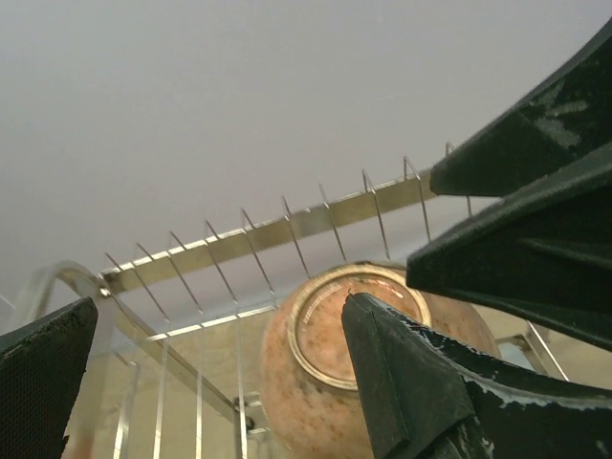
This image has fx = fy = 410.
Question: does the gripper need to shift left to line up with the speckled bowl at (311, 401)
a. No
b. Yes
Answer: a.

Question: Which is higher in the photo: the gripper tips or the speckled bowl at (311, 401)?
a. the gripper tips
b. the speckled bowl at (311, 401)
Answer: a.

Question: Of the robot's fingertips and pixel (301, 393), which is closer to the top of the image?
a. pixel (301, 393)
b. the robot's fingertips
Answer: b.

